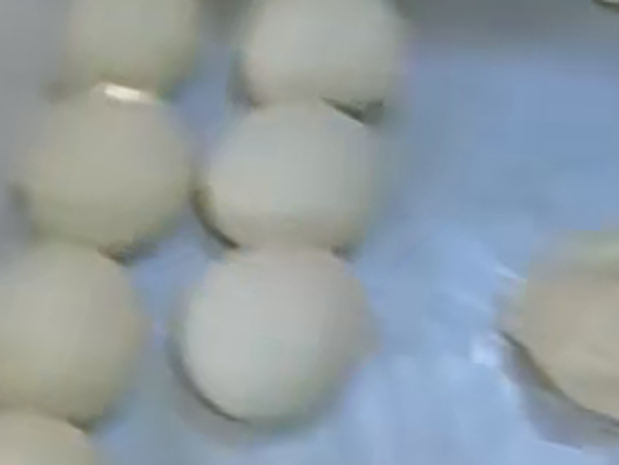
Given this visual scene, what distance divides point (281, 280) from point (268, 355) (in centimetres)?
3.6

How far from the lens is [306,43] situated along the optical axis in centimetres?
69.7

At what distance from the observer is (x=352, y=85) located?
69.9 cm

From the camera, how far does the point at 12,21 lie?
721 mm

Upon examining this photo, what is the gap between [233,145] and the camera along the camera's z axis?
2.259ft

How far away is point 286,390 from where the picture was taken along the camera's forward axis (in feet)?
2.065

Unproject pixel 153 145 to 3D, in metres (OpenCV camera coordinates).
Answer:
(-0.083, -0.047, 0.696)

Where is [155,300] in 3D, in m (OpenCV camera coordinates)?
(-0.077, 0.034, 0.657)

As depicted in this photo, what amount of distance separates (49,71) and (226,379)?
0.668 feet

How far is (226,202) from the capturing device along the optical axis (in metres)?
0.688

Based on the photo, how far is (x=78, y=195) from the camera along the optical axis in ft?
2.218

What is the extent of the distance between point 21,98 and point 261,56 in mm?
131

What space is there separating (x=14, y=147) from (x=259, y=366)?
6.94 inches

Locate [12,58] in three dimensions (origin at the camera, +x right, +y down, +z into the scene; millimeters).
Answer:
(-161, -94, 708)

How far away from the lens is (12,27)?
0.719 meters

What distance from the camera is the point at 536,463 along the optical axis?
2.108 feet
